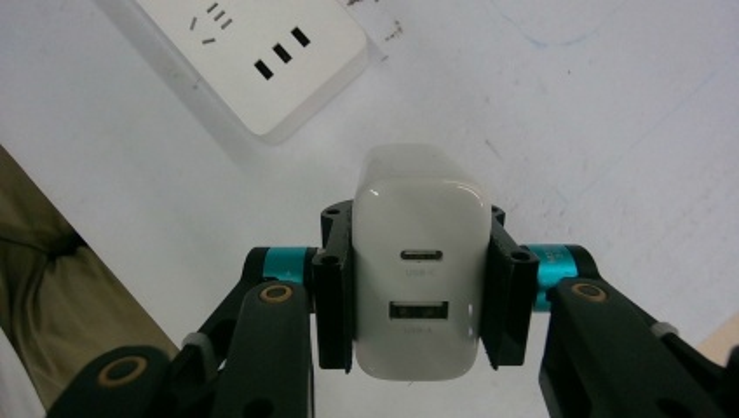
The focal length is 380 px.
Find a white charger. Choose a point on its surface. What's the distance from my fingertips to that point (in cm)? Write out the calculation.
Where the fingertips would meet: at (399, 230), depth ≈ 11.2 cm
White charger: at (422, 218), depth ≈ 8.2 cm
Forward = object depth - fingertip depth = 8.2 - 11.2 = -3.0 cm
Right of the fingertips ≈ 0.3 cm
Down from the fingertips ≈ -0.4 cm
Total distance = √(forward² + right² + down²) = √((-3.0)² + 0.3² + (-0.4)²) = 3.0 cm
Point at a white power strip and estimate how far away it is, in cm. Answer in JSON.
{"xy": [276, 51], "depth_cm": 21.3}
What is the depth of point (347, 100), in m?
0.241
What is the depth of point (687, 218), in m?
0.236
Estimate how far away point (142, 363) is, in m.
0.056
